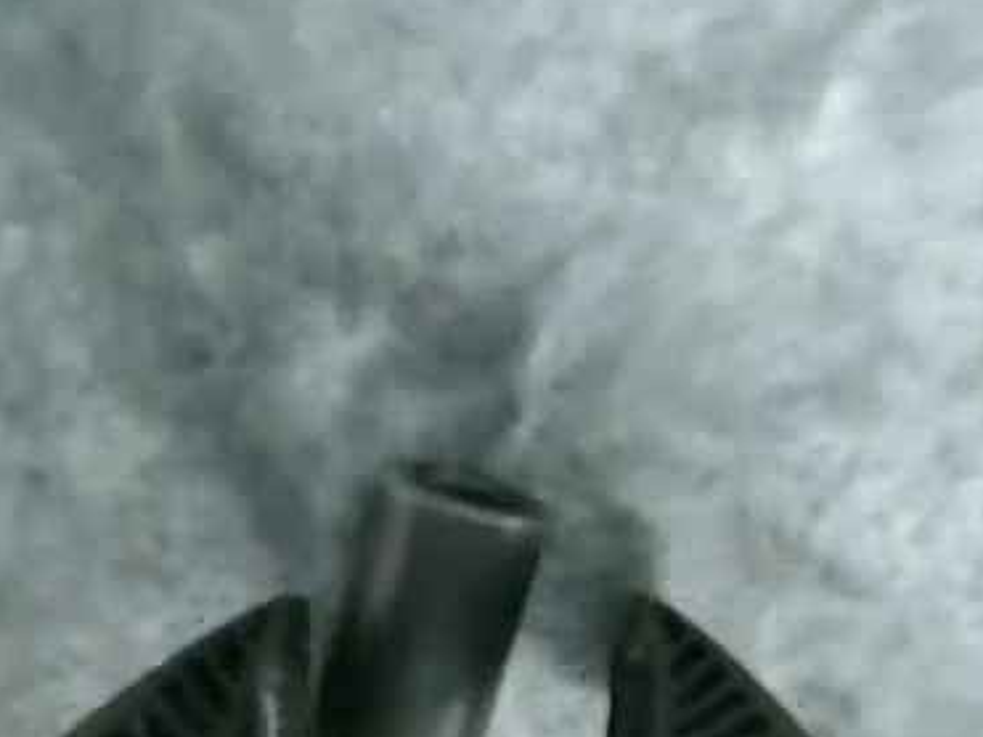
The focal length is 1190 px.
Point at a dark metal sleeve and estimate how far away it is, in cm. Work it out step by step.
Location: (441, 544)
Edge pixels: (331, 629), (498, 681)
Apparent size = sqrt((498 - 331)^2 + (681 - 629)^2) = 175 px
Physical size: about 1.8 cm
Depth = focal length * physical size / apparent size = 1190 * 1.8 / 175 = 12.2 cm
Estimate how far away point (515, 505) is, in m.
0.122
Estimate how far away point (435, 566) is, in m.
0.118
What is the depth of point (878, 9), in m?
0.118
